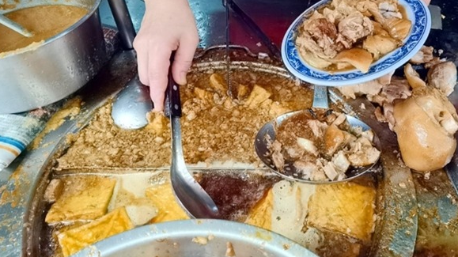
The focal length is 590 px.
the braised tofu block seen at x=93, y=232 major axis length: 3.7 in.
real distance the blue and white floral plate seen at x=376, y=66 to the braised tofu block seen at x=93, y=232: 16.9 in.
